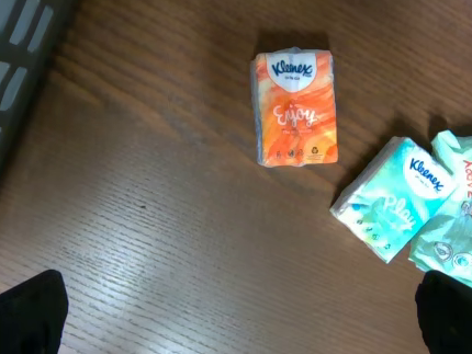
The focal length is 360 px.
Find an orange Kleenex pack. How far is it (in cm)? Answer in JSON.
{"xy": [294, 107], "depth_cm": 23.2}
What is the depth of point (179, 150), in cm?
25.7
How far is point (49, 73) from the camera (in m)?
0.24
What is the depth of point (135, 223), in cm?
25.9
